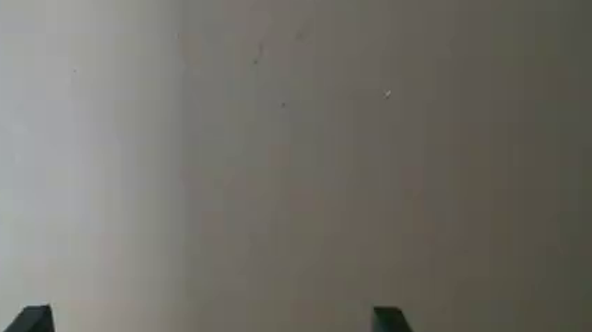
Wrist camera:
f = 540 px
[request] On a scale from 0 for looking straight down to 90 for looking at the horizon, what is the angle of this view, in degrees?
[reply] 16°
